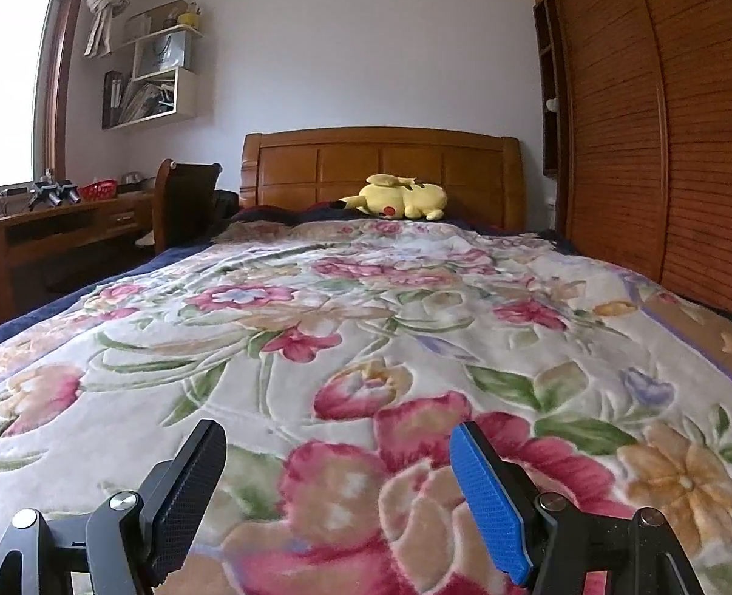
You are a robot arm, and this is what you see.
Find the depth of the spot at (658, 325). I need it in centimeters. Tell me briefly. Roughly 47.1 centimeters.
the spot at (274, 265) further from lens than the spot at (410, 349) Yes.
Can you tell how far the spot at (291, 203) is from the camera, in centimeters? Tell me briefly. Around 176.8 centimeters.
How far away from the viewer does the spot at (375, 211) sit, in centimeters? Tell me briefly. About 155.6 centimeters.
Camera distance of the spot at (51, 133), in centimeters? Tell me briefly. Roughly 122.0 centimeters from the viewpoint.
